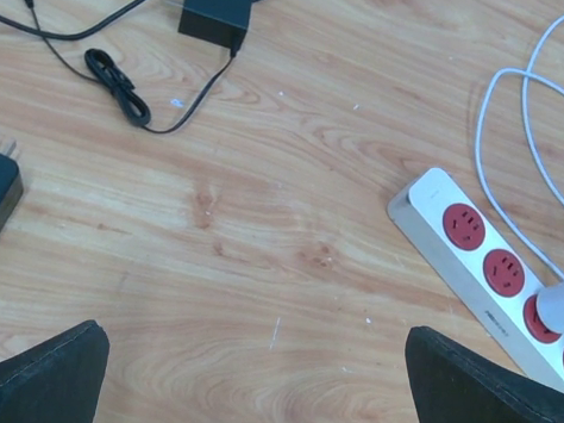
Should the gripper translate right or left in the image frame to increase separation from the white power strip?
left
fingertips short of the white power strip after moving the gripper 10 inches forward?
no
